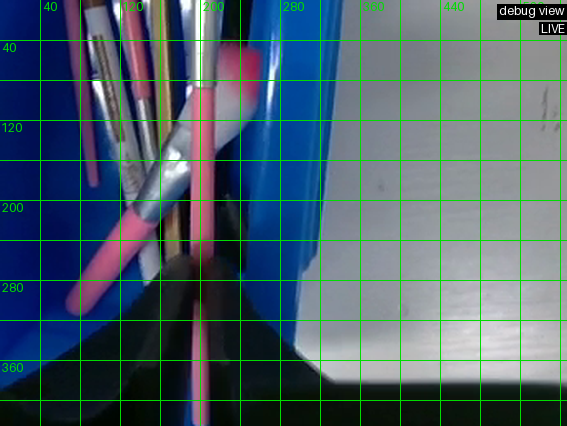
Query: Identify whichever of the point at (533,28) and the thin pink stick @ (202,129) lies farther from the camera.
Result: The point at (533,28).
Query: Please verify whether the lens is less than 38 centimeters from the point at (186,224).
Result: Yes.
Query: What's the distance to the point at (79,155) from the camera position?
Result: 21.6 centimeters.
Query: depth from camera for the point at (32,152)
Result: 19.8 centimeters.
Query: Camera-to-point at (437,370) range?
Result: 24.1 centimeters.
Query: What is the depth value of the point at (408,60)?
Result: 20.9 centimeters.
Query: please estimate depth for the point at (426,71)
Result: 21.0 centimeters.
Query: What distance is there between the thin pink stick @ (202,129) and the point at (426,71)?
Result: 9.9 centimeters.
